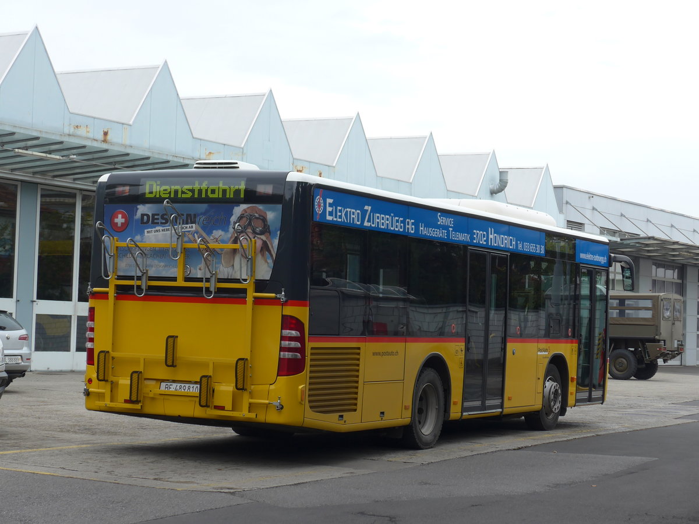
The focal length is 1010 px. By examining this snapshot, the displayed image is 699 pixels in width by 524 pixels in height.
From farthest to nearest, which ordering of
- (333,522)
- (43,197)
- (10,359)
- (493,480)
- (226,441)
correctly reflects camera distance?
(43,197) > (10,359) > (226,441) > (493,480) > (333,522)

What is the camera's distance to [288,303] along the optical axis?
9.61 meters

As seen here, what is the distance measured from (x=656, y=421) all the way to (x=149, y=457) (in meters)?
10.5

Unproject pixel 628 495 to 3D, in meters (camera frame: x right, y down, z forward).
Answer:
(2.46, 2.07, 8.94)

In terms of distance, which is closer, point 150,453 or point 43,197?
point 150,453

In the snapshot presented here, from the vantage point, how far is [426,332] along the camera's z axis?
11.7 metres

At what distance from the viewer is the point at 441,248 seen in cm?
1211

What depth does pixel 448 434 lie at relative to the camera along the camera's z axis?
14.1m

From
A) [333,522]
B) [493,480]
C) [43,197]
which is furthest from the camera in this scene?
[43,197]

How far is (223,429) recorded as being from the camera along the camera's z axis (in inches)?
546

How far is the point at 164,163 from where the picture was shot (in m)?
23.7

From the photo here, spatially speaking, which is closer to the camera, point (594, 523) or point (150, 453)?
point (594, 523)

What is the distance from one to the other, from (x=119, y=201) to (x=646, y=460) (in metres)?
6.63

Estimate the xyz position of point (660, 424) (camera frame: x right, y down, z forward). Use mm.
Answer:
(5212, 2730, 16953)

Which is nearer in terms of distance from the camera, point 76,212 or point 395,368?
point 395,368

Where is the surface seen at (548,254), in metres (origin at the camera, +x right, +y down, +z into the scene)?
(2.91, -0.12, 14.80)

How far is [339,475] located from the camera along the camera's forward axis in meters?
9.52

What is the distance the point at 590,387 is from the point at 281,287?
322 inches

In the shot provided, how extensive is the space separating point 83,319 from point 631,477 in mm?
17935

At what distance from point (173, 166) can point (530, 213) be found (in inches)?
466

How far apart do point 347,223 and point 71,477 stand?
3.66m

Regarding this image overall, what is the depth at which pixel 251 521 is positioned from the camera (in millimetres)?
7102

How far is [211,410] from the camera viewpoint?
31.9ft
